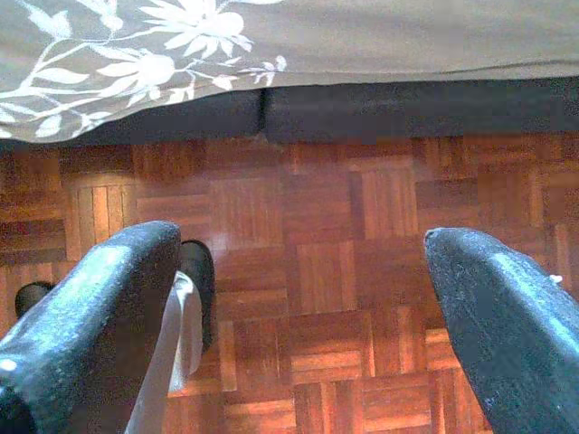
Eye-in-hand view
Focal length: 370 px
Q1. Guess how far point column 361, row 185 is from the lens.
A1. about 69.1 cm

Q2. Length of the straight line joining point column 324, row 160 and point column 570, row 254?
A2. about 54.0 cm

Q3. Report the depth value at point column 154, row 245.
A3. about 8.0 cm

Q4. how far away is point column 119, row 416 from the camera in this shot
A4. about 6.8 cm

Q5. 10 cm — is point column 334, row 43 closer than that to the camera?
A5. no

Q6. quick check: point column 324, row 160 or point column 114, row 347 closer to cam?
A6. point column 114, row 347

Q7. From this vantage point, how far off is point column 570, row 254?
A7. about 73.7 cm

